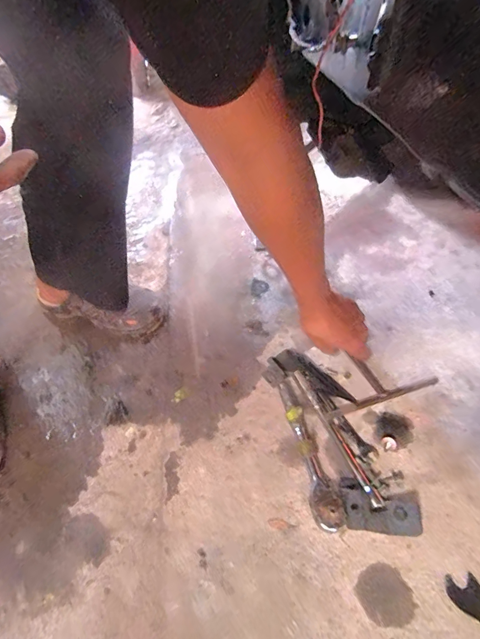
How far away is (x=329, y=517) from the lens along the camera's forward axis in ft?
1.35

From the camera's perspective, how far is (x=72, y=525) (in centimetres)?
41.7

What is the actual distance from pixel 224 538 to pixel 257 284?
442 mm

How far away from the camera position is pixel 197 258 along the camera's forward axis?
31.01 inches

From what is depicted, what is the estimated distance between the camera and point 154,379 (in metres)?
0.56

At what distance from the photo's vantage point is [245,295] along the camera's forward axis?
694mm

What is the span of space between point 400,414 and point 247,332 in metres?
0.26

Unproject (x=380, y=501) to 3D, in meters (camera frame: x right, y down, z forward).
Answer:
(0.159, 0.210, 0.429)

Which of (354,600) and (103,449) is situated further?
(103,449)

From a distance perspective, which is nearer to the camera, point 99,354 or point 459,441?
point 459,441

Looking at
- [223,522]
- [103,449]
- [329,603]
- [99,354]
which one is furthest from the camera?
[99,354]

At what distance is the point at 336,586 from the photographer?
382 millimetres

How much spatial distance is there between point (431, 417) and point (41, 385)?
0.59 metres

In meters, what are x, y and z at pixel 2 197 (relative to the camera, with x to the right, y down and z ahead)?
(-0.691, -0.353, 0.983)

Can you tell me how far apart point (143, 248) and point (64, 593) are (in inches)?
25.12

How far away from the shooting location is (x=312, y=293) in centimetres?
44.5

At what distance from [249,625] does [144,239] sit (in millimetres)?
731

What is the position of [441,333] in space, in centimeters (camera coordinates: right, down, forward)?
(32.6, 2.3, 62.2)

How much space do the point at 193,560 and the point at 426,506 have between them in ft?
0.90

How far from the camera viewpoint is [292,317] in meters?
0.65

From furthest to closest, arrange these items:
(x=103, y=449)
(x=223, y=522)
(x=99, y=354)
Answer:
(x=99, y=354), (x=103, y=449), (x=223, y=522)

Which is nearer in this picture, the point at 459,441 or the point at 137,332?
the point at 459,441

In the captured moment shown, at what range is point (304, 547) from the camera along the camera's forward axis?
1.333 ft
